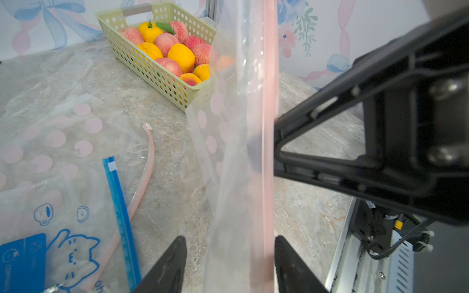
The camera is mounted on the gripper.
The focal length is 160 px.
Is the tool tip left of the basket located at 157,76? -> no
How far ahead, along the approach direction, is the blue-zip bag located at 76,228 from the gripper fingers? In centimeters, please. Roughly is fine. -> ~9 centimeters
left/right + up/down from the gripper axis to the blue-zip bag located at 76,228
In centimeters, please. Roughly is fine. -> left by 21 centimeters; down by 10 centimeters
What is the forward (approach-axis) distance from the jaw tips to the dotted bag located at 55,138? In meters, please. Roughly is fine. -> ~0.19 meters
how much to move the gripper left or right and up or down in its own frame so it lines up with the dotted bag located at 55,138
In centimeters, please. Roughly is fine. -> left by 30 centimeters; down by 2 centimeters
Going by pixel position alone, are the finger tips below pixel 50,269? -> no
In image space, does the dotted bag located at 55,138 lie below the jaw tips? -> no
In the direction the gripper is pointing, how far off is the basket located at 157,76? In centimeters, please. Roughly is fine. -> ~31 centimeters
